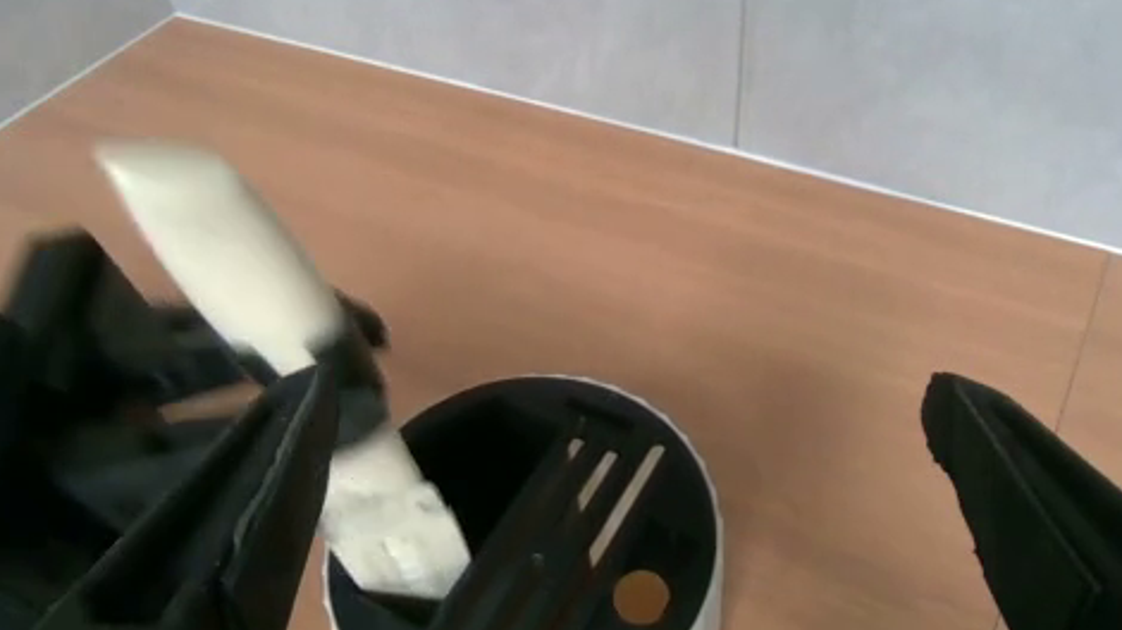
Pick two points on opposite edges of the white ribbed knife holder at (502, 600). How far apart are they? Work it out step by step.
Actual size ≈ 13.7 cm
Opposite edges: (328, 600), (719, 600)
Size in the image = 719 - 328 = 391 px
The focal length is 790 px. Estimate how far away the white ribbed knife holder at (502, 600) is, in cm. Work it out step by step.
Distance = focal length * actual size / size in the image = 790 * 13.7 / 391 = 27.7 cm
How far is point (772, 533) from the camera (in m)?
0.505
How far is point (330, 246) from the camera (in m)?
0.731
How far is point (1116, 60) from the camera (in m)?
0.520
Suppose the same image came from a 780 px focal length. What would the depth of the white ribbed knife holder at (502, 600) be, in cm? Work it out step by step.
Distance = focal length * actual size / size in the image = 780 * 13.7 / 391 = 27.3 cm
